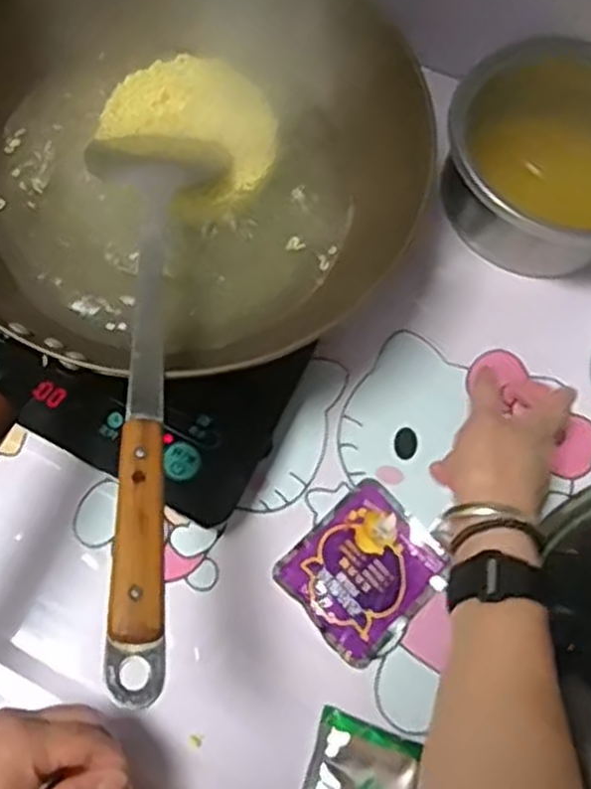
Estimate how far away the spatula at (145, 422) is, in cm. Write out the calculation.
Opposite edges: (155, 137), (155, 699)
Physical span ≈ 30.5 cm
Span in pixels = 699 − 137 = 562 px
Focal length ≈ 790 px
Depth = focal length × physical span / span in pixels = 790 × 30.5 / 562 = 42.9 cm
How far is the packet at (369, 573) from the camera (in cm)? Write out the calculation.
Opposite edges: (321, 636), (428, 531)
Physical span ≈ 9.3 cm
Span in pixels = √((428 − 321)² + (636 − 531)²) = 150 px
Depth = focal length × physical span / span in pixels = 790 × 9.3 / 150 = 49.0 cm
